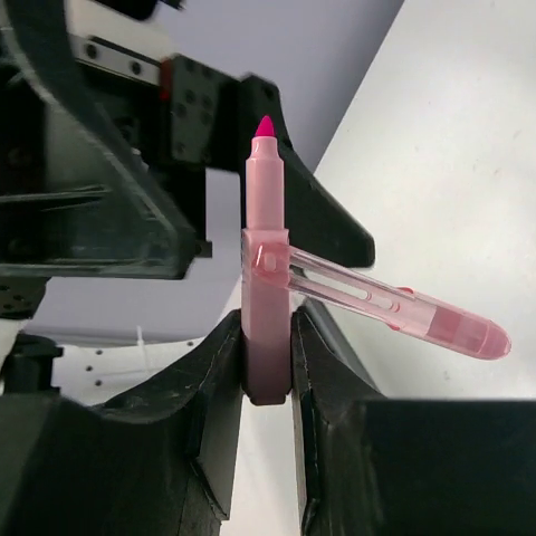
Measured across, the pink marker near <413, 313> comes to 1.1 cm.
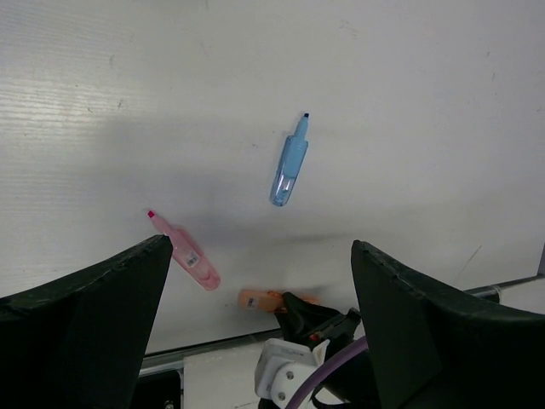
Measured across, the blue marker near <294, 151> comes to 2.5 cm.
